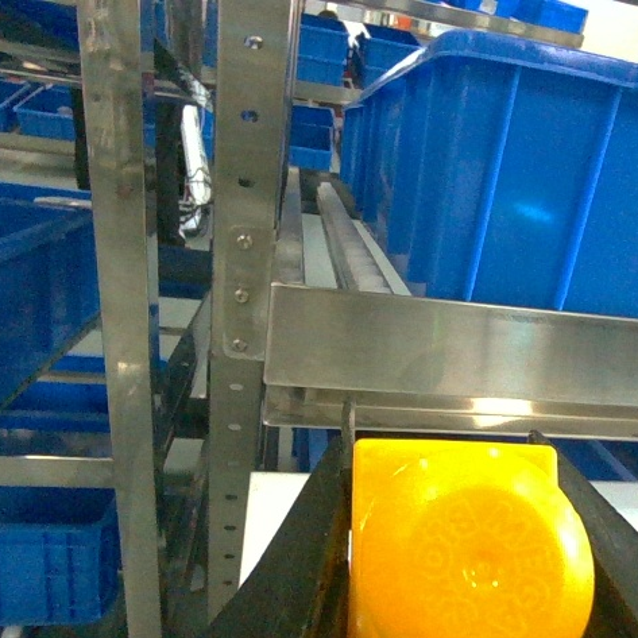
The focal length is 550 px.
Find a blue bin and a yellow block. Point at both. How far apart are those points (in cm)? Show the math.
Blue bin: pixel (623, 189), depth ≈ 33.8 cm
Yellow block: pixel (471, 559), depth ≈ 6.3 cm
Difference in the image plane ≈ 18.1 cm
Depth difference = 33.8 - 6.3 = 27.5 cm
Straight-line distance = √(difference in the image plane² + depth difference²) = √(18.1² + 27.5²) = 32.9 cm
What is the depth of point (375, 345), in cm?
37.7
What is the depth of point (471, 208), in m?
0.33
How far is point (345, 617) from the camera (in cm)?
6.8
